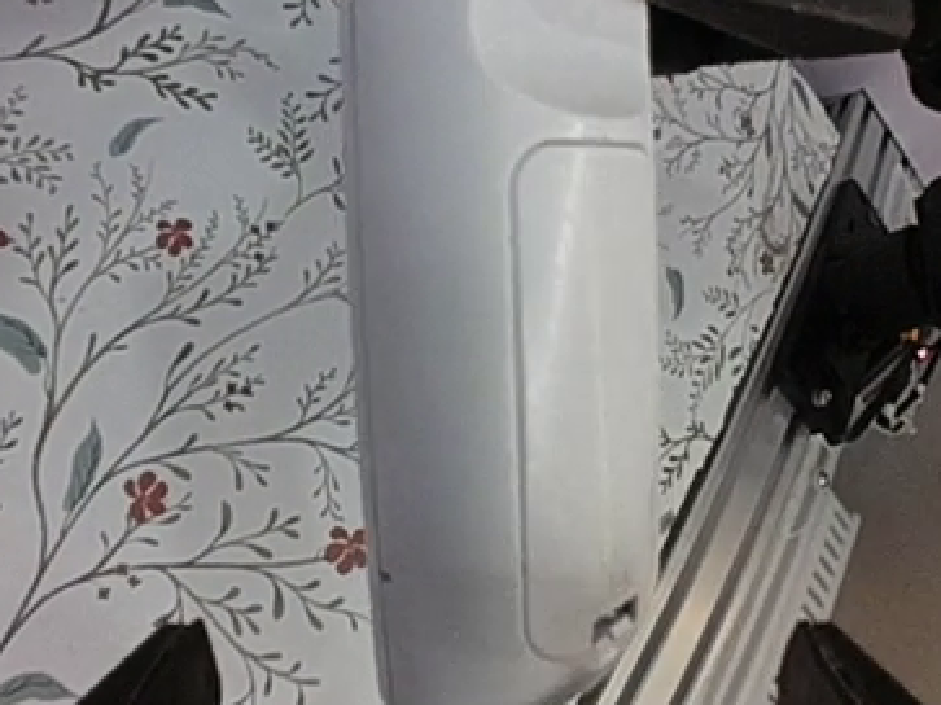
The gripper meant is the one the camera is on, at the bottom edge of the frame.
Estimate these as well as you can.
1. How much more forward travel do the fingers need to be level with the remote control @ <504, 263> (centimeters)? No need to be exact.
2 centimeters
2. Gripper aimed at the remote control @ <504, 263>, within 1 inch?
no
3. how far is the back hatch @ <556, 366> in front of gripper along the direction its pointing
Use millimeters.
16 millimeters
